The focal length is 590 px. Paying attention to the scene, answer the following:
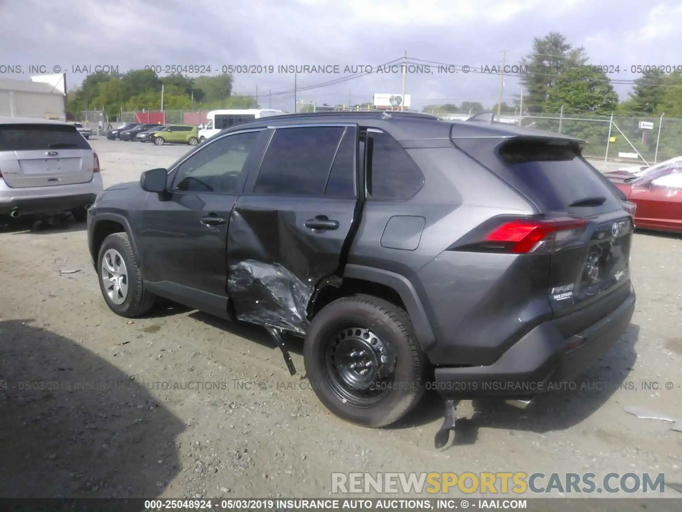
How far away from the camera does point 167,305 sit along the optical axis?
587 cm

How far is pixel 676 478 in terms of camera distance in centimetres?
327

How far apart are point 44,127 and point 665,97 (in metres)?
55.1

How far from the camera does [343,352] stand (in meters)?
3.76

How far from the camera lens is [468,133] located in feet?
11.3

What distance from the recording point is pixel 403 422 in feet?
12.4

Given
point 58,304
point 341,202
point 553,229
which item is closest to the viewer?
point 553,229

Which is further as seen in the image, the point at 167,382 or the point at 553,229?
the point at 167,382

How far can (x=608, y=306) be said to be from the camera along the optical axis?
364 cm

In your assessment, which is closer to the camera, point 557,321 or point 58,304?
point 557,321

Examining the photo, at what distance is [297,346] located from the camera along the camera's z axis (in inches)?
197

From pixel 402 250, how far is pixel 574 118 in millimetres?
29181

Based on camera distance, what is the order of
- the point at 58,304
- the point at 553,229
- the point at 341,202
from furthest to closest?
the point at 58,304, the point at 341,202, the point at 553,229

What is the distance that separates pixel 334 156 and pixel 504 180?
47.8 inches

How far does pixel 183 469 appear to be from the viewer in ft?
10.7

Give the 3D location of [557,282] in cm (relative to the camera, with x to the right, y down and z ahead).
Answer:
(115, 14, 314)

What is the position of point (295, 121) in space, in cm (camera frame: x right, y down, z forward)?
(-33, -97, 427)

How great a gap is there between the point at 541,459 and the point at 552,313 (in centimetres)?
93

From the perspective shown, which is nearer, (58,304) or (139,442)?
(139,442)

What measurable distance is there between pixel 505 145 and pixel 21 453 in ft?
10.7

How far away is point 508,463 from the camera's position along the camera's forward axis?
340cm

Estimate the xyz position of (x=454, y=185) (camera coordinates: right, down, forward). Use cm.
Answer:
(63, -39, 328)

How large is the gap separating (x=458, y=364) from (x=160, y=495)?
1.73 m
